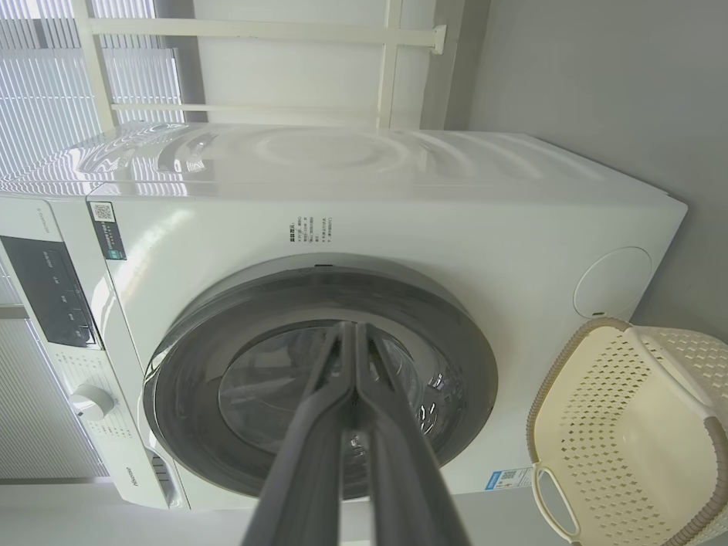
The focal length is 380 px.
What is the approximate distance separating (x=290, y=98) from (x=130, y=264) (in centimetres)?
105.1

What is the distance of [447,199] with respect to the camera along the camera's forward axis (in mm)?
431

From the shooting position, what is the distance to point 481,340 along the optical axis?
46.8cm

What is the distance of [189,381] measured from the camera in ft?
1.50

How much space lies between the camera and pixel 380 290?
41.1 centimetres

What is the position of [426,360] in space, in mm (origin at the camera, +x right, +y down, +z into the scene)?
(84, 119, 512)

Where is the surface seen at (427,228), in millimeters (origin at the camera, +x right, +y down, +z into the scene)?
(71, -49, 439)

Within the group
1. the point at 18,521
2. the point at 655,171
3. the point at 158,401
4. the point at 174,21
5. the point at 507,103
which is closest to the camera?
the point at 158,401

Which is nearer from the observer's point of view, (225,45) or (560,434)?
(560,434)

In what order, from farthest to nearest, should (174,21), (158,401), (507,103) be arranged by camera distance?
(174,21)
(507,103)
(158,401)

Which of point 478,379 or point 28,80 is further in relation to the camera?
point 28,80

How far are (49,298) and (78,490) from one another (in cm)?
243.1

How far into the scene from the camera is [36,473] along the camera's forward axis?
199.3 cm

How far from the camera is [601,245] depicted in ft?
1.59

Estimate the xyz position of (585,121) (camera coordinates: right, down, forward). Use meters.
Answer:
(0.386, -0.264, 0.694)

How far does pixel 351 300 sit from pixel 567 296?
0.985 ft

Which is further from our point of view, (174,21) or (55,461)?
(55,461)

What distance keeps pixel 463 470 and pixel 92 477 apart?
2432 mm

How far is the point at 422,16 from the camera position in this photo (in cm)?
124.0

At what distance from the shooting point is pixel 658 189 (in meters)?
0.53

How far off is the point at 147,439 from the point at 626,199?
74.5 centimetres

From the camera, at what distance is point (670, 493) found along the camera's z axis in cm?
49.5

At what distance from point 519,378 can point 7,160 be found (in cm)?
178.8
